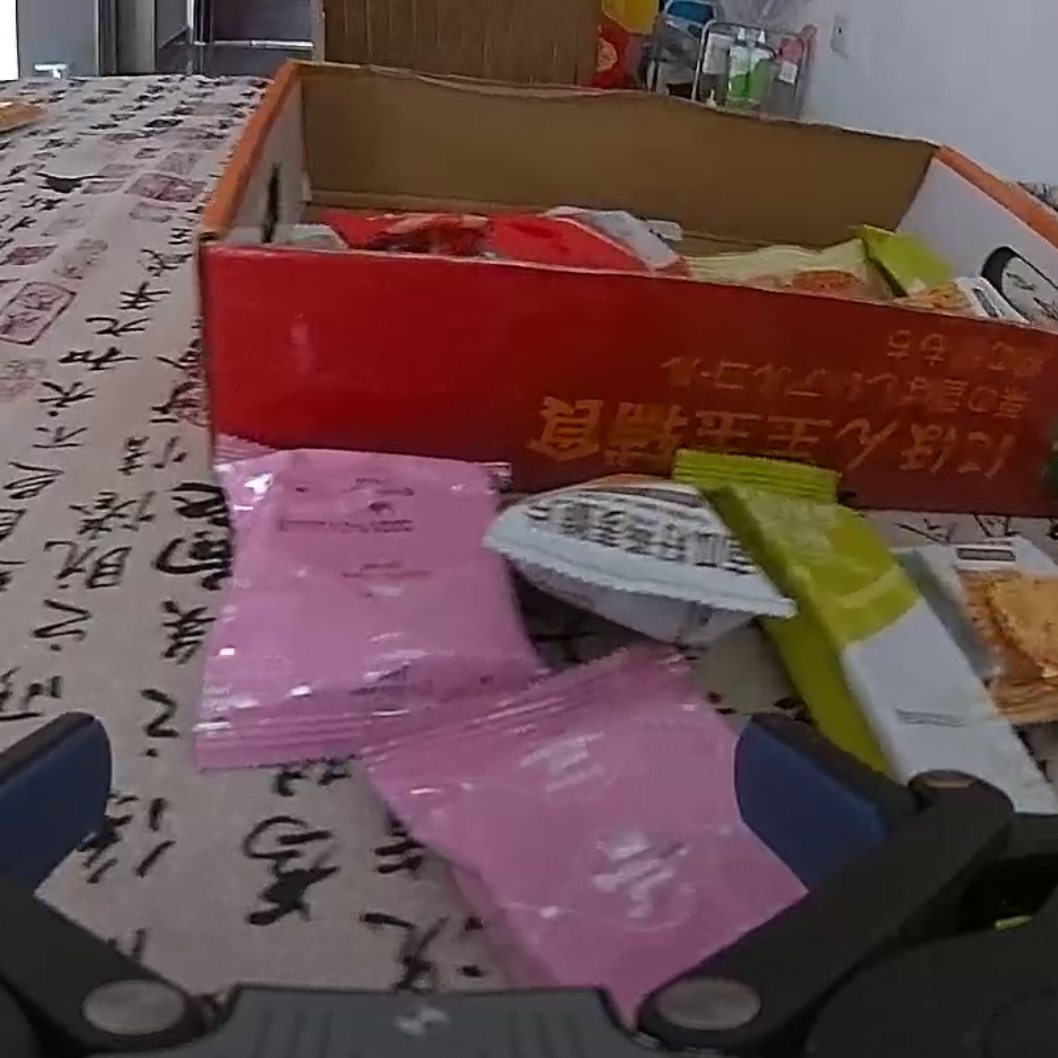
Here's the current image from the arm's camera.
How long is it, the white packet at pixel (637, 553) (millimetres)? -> about 59 millimetres
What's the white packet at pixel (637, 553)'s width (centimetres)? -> about 3.2 centimetres
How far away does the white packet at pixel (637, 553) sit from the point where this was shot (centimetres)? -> about 19.2 centimetres
